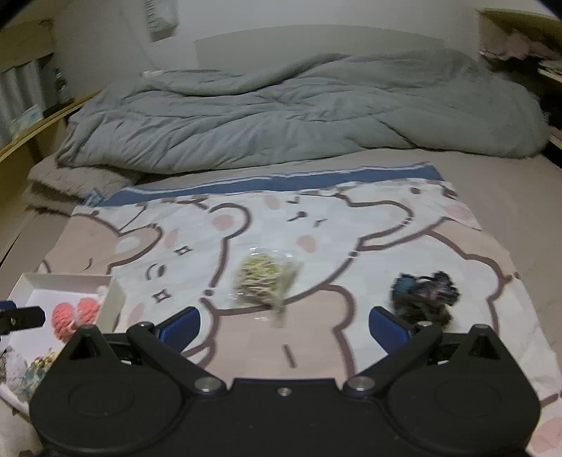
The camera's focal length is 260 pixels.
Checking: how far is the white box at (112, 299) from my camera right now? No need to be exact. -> around 34 cm
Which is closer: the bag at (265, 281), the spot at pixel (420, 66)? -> the bag at (265, 281)
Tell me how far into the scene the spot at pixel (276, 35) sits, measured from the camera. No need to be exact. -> around 84 cm
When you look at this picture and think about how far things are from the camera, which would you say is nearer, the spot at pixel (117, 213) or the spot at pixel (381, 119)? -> the spot at pixel (117, 213)
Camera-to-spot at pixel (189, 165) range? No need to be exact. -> around 68 cm
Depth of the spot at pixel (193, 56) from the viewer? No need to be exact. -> around 90 cm
